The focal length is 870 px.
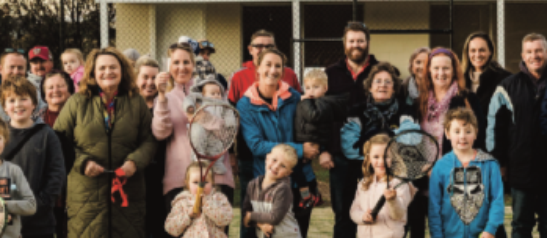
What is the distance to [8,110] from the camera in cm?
525

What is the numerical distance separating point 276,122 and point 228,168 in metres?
0.42

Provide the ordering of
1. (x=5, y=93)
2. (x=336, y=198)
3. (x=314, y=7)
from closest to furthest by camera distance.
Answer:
(x=5, y=93) → (x=336, y=198) → (x=314, y=7)

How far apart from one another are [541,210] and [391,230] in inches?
66.1

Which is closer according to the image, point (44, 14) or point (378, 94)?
point (378, 94)

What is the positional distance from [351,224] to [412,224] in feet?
1.59

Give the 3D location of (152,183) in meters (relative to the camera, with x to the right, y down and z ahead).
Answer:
(-0.79, 0.43, 5.93)

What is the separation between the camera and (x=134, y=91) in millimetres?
5559

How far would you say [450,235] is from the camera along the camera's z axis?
499cm

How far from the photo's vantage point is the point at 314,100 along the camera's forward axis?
5672 mm

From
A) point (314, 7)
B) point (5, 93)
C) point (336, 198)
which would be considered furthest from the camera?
point (314, 7)

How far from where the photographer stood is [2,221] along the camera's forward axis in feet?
16.2

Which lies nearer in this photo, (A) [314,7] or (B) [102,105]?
(B) [102,105]

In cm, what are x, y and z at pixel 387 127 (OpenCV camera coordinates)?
(77, 6, 579)

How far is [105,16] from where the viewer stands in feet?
71.0

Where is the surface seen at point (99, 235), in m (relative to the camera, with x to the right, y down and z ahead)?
(-1.03, 0.70, 5.42)

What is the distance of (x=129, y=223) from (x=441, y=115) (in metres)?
2.17

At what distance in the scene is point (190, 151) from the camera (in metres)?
5.66

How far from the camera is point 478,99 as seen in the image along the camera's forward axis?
244 inches

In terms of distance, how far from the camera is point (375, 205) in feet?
16.3

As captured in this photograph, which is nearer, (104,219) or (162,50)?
(104,219)

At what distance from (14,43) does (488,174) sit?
21.4m

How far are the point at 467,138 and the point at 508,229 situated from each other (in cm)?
477
